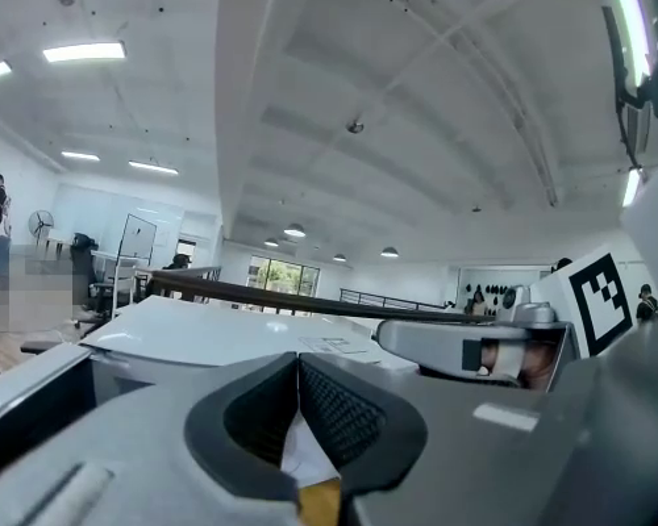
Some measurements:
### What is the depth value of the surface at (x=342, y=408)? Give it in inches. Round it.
Looks like 3 inches.

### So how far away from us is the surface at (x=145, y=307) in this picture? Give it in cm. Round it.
It's roughly 23 centimeters from the lens.

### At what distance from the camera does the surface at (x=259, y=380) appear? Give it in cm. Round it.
7 centimeters from the camera.

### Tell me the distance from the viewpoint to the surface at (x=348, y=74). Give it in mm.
Roughly 1588 millimeters from the viewpoint.

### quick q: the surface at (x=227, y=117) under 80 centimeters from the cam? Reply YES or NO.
NO.

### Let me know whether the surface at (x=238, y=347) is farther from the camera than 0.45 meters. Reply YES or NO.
NO.

